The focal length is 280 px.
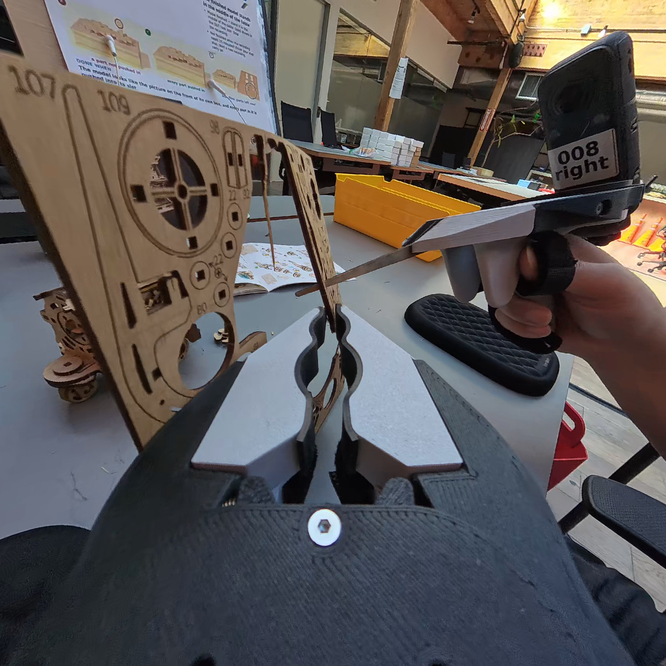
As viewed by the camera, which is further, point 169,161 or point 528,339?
point 528,339

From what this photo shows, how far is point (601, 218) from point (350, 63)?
21.543 feet

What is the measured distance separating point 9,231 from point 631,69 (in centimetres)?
62.6

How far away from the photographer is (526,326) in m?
0.205

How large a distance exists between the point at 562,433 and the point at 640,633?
857 mm

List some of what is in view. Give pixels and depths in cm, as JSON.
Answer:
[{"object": "upright plywood sheet", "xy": [317, 230], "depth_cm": 14.0}]

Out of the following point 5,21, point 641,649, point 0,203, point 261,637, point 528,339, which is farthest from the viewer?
point 5,21

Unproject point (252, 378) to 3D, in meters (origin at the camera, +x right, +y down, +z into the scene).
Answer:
(-0.026, 0.015, 0.089)

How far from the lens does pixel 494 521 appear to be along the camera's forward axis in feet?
0.178

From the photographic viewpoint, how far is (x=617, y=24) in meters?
4.652

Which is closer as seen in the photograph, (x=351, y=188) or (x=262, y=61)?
(x=262, y=61)

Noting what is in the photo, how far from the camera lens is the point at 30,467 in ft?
0.526

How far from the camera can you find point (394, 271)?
505 mm

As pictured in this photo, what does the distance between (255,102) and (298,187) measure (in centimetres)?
51.5

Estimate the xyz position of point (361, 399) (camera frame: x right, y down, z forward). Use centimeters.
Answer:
(0.8, 1.9, 8.1)

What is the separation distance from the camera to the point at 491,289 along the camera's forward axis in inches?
6.68

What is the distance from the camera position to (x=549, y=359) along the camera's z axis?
1.073ft

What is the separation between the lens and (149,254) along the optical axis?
6.1cm
